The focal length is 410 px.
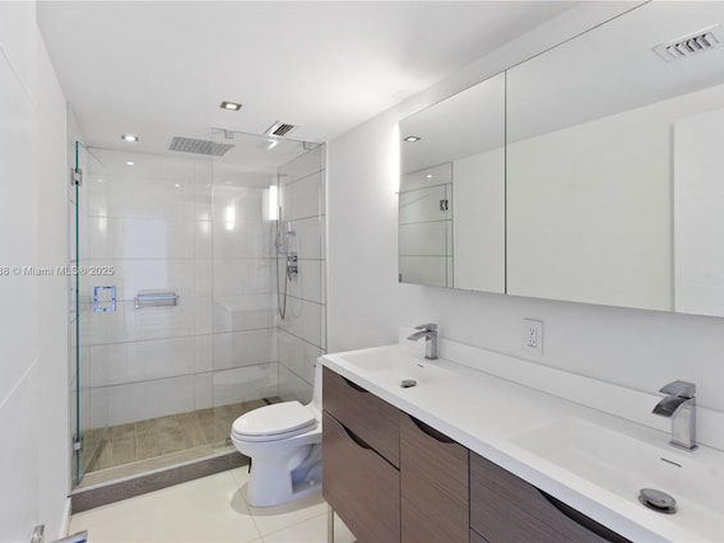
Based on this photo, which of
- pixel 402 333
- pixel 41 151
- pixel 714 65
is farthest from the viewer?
pixel 402 333

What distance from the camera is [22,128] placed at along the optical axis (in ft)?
2.21

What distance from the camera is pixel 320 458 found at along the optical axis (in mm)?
2612

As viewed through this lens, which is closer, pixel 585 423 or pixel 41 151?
pixel 585 423

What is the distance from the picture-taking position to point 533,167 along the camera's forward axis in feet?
5.13

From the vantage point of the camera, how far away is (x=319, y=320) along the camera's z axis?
10.4ft

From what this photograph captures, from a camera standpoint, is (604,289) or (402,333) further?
(402,333)

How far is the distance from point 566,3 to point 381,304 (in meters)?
1.67

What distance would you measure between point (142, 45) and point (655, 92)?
1.87 meters

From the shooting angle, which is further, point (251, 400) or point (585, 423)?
point (251, 400)

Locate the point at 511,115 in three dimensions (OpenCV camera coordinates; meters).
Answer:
(0.60, -0.62, 1.65)

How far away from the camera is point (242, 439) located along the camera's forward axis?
229cm

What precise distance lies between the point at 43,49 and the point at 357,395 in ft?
6.27

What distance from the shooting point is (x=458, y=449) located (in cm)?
124

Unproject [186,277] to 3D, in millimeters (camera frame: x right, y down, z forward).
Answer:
(-1492, 50, 3492)

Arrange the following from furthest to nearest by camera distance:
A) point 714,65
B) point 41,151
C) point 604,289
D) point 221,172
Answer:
point 221,172 → point 41,151 → point 604,289 → point 714,65

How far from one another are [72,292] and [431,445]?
2.16 meters

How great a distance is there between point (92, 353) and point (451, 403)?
287cm

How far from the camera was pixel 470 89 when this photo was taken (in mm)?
1817

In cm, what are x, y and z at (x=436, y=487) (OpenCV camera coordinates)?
(24, 69, 132)

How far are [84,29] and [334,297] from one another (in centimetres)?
205

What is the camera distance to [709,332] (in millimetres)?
1161

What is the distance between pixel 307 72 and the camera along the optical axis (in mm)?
1939
